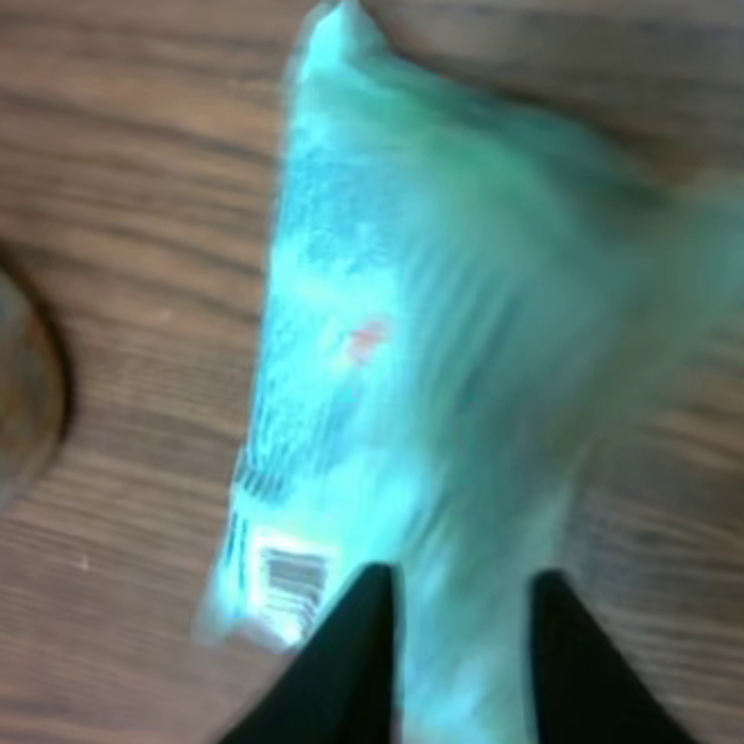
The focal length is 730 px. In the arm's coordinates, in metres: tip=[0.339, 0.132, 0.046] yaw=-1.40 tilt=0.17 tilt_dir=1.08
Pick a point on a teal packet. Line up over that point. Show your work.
Teal packet: at (504, 282)
Spot straight below the gripper: (506, 435)
Error right in the image ≈ -0.001 m
Error up in the image ≈ 0.031 m
Image right, in the arm's axes = (cos(yaw), sin(yaw)) = (cos(-1.40), sin(-1.40)) = (0.170, -0.985)
Image up, in the arm's axes = (-sin(yaw), cos(yaw)) = (0.985, 0.170)
Move = error right * image right + error up * image up = -0.001 * (0.170, -0.985) + 0.031 * (0.985, 0.170) = (0.030, 0.006) m
New position = tip + move = (0.339, 0.132) + (0.030, 0.006) = (0.369, 0.138) m
Length of the move = sqrt(0.030^2 + 0.006^2) = 0.031 m
Lined up before the move (within 0.02 m)? 0.031 >= 0.02, so no
